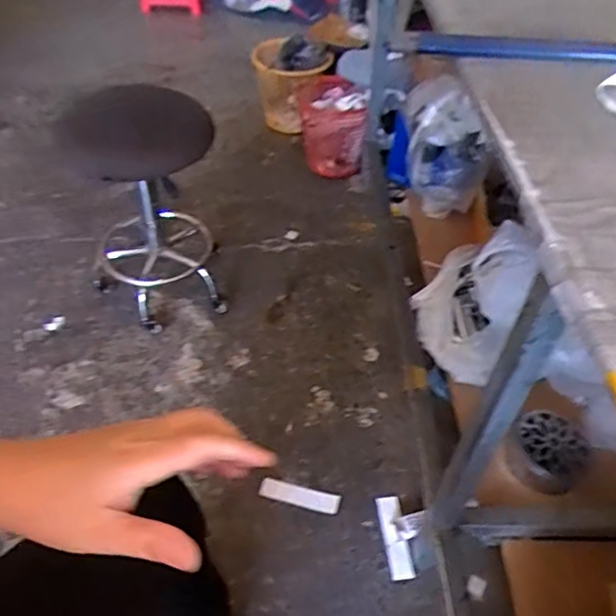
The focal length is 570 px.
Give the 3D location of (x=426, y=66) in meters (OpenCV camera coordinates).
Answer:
(0.318, -0.644, 1.522)

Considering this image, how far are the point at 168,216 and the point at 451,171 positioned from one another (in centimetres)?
72.5

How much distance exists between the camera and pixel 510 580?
1029 millimetres

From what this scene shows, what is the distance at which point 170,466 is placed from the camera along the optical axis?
0.311m

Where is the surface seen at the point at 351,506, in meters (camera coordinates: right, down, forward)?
(0.088, 0.401, 1.153)

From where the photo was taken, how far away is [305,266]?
1.590 m

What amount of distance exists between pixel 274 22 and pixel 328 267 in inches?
51.64

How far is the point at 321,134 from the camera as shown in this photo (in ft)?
5.521

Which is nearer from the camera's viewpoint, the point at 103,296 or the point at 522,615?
the point at 522,615

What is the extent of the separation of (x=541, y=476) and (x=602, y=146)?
634mm

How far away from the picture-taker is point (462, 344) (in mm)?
1173

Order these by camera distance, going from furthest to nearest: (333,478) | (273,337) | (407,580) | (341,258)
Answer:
(341,258) > (273,337) > (333,478) > (407,580)

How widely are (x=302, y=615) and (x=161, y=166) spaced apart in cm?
86.4

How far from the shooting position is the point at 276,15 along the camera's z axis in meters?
2.300

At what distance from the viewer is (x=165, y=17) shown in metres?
2.126

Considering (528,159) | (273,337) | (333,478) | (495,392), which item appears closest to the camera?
(528,159)

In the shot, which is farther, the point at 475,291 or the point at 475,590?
the point at 475,291

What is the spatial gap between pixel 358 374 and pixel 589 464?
529 millimetres

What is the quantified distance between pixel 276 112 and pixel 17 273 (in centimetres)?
92.9

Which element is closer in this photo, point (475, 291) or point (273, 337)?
point (475, 291)

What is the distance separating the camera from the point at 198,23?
2.273 metres

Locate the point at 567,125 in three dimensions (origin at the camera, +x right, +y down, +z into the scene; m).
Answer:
(0.292, -0.205, 0.641)

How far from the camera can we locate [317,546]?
1100 millimetres
